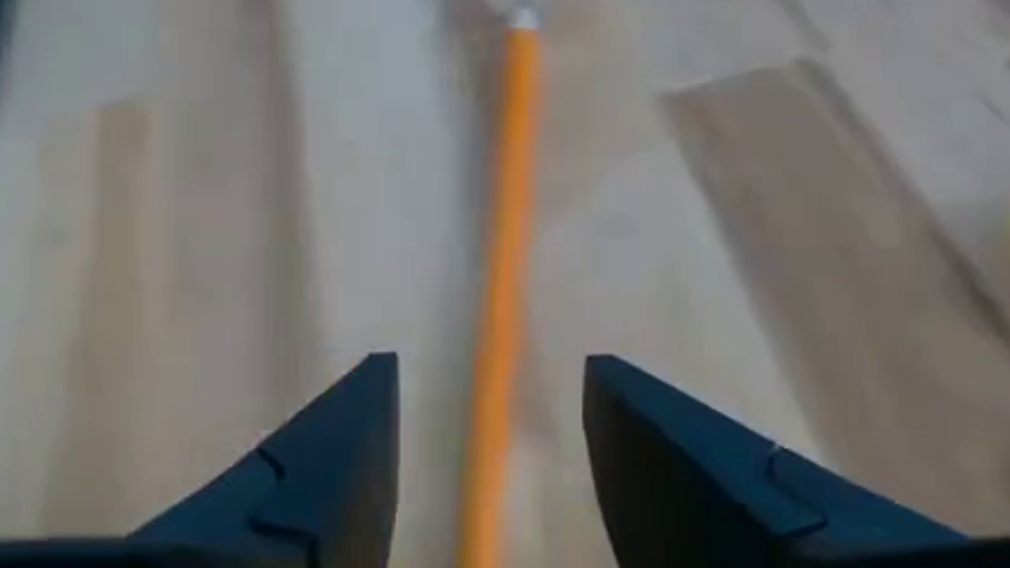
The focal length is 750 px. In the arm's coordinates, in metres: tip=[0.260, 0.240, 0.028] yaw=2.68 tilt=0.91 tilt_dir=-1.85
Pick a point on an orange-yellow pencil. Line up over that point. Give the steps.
Orange-yellow pencil: pixel (500, 325)
Spot straight below the gripper: (533, 458)
Error right in the picture ≈ -0.005 m
Error up in the picture ≈ 0.028 m
Picture right, in the arm's axes = (cos(yaw), sin(yaw)) = (cos(2.68), sin(2.68)) = (-0.895, 0.445)
Picture up, in the arm's axes = (-sin(yaw), cos(yaw)) = (-0.445, -0.895)
Move = error right × picture right + error up × picture up = -0.005 × (-0.895, 0.445) + 0.028 × (-0.445, -0.895) = (-0.008, -0.027) m
Goal = tip + move = (0.260, 0.240) + (-0.008, -0.027) = (0.252, 0.213) m
Distance to move = √((-0.008)² + (-0.027)²) = 0.028 m
Lined up before moving (within 0.02 m)? 0.028 ≥ 0.02, so no
